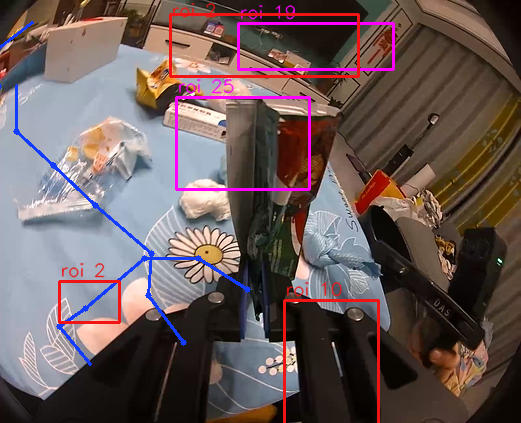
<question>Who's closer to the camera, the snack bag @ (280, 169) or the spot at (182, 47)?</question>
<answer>snack bag @ (280, 169)</answer>
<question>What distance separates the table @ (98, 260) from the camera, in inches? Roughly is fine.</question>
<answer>5</answer>
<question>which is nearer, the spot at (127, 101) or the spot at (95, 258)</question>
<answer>spot at (95, 258)</answer>
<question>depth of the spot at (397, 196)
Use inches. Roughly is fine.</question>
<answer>44</answer>
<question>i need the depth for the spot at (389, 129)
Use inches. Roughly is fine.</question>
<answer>71</answer>
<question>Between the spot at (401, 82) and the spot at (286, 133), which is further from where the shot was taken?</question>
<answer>spot at (401, 82)</answer>
